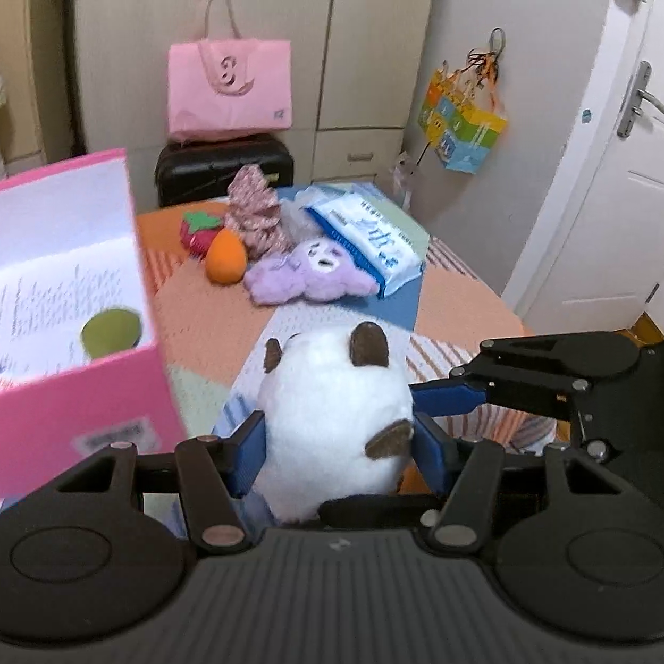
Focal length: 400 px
Q: Without touching the camera, which way should the open pink box at (39, 425) be moved sideways so that it's centred horizontally in the frame?
A: Right.
Q: depth relative to the camera, the strawberry plush at (196, 234) vs the round white plush toy at (332, 404): farther or closer?
A: Farther.
Q: From the camera's point of view, does the round white plush toy at (332, 404) need to move closer or farther to get to the wipes pack at (369, 239)?
A: Farther.
Q: does moving the round white plush toy at (332, 404) to the purple plush at (310, 271) mean bringing it closer to the camera or farther from the camera?
A: Farther.
Q: To reach where the orange carrot plush at (225, 260) sits, must the open pink box at (39, 425) move closer to the camera or farther from the camera?
A: Farther.
Q: To reach the open pink box at (39, 425), does the strawberry plush at (196, 234) need to go left or right, judging by the image?
A: Left.
Q: which way does the floral cloth at (254, 212) need to move to get to the wipes pack at (369, 239)? left or right?
A: Right.
Q: If the robot picked up the orange carrot plush at (225, 260) and carried it to the black suitcase at (225, 165), would that object end up farther from the camera or closer to it than where it started?
A: Farther.
